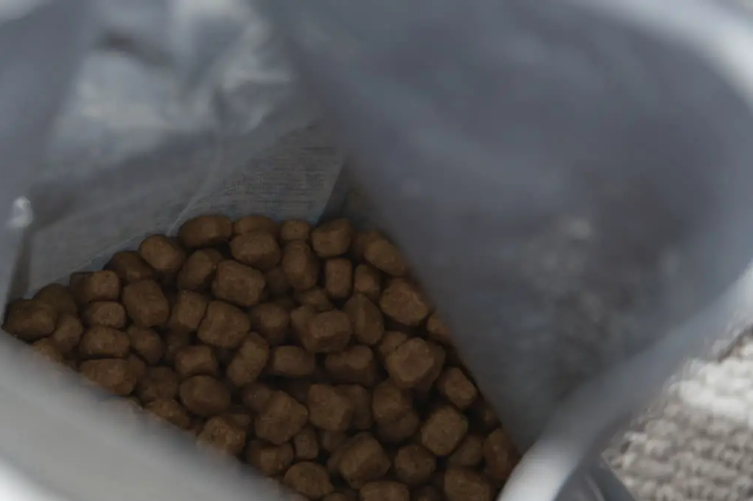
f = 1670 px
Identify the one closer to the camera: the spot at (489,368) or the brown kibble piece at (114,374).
The spot at (489,368) is closer to the camera.

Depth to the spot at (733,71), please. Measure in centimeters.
23.4 centimeters, roughly.

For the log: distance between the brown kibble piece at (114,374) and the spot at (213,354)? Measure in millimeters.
Somewhere around 24 millimeters.

